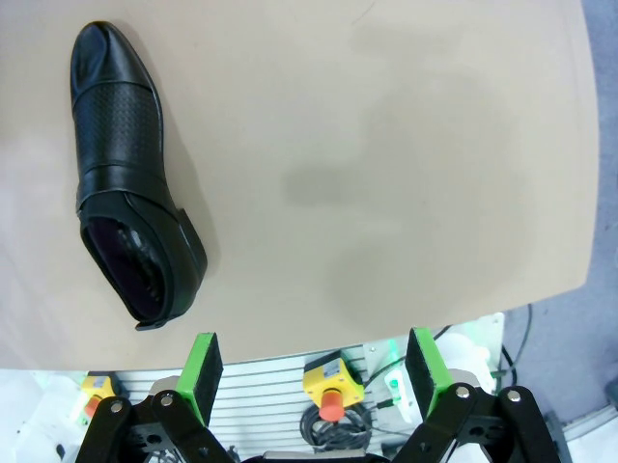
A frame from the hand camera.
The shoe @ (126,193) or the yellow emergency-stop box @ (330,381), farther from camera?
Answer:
Of the shoe @ (126,193) and the yellow emergency-stop box @ (330,381), the camera is farther from the yellow emergency-stop box.
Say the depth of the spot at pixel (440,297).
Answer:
The distance between the lens and the spot at pixel (440,297) is 0.354 m.
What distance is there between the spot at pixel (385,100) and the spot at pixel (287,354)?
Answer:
The straight-line distance between the spot at pixel (385,100) and the spot at pixel (287,354) is 0.290 m.
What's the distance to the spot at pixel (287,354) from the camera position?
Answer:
The spot at pixel (287,354) lies at roughly 0.392 m from the camera.
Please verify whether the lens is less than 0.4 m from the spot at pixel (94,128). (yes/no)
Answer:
yes
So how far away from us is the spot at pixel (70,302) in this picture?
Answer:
Seen from the camera, the spot at pixel (70,302) lies at a depth of 0.377 m.
